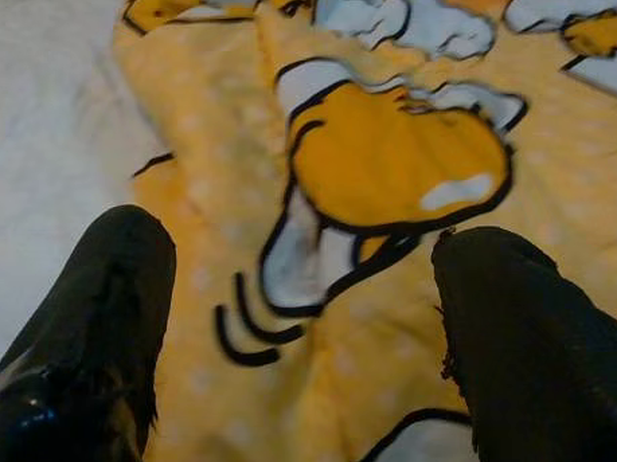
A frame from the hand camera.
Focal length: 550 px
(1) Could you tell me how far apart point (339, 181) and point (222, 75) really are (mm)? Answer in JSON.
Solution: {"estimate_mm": 108}
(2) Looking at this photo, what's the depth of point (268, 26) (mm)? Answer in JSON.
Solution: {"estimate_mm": 364}
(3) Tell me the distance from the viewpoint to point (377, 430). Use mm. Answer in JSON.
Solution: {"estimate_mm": 223}
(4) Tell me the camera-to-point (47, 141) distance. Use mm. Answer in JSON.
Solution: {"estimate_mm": 385}
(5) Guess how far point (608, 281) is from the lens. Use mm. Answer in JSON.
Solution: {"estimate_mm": 261}
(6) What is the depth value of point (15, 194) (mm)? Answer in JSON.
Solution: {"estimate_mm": 341}
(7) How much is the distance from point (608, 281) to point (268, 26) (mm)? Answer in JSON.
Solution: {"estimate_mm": 251}
